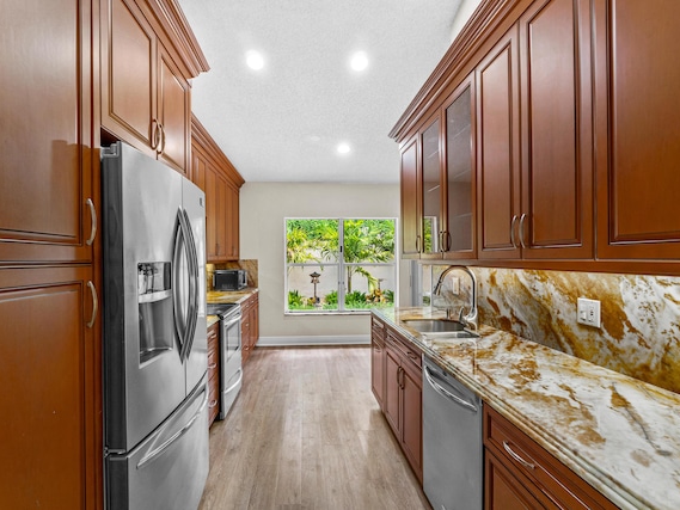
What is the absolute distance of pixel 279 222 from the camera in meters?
5.84

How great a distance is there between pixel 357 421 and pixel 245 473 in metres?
1.08

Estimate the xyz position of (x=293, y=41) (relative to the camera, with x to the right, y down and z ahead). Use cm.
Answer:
(-30, -139, 233)

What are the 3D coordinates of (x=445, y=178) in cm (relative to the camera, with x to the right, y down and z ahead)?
(70, -51, 238)

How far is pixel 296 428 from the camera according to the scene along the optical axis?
9.79 ft

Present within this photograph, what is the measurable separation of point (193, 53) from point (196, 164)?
1.66 meters

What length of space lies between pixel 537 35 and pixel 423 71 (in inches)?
53.5

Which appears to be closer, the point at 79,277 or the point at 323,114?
the point at 79,277

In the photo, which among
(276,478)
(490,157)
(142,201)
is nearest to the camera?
(142,201)

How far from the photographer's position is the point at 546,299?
1.86 meters

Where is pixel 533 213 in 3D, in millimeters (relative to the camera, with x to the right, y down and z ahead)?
(799, -173, 1479)

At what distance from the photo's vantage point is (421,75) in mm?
2749

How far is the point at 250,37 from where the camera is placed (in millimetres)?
2288

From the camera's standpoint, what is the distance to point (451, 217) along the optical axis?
7.61 ft

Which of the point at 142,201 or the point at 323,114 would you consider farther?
the point at 323,114

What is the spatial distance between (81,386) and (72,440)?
0.51 feet

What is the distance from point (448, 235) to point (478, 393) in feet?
4.04

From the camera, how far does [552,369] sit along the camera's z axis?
4.88 ft

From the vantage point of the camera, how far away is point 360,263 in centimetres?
605

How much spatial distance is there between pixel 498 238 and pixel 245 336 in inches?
138

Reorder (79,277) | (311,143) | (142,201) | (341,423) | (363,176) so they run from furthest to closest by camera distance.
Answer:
(363,176) → (311,143) → (341,423) → (142,201) → (79,277)

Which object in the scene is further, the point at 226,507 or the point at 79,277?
the point at 226,507

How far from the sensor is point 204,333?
2.09 m
